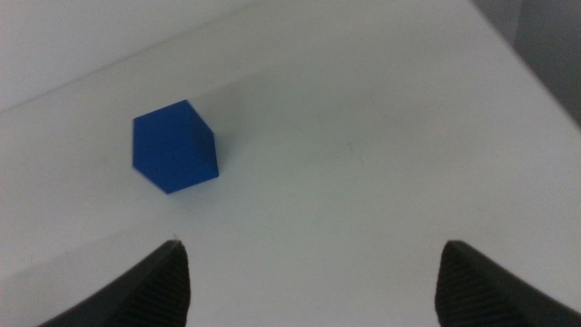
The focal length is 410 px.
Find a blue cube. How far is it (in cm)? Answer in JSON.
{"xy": [174, 146], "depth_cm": 32.9}
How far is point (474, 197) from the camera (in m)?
0.296
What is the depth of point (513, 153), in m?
0.304
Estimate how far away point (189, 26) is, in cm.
49.6
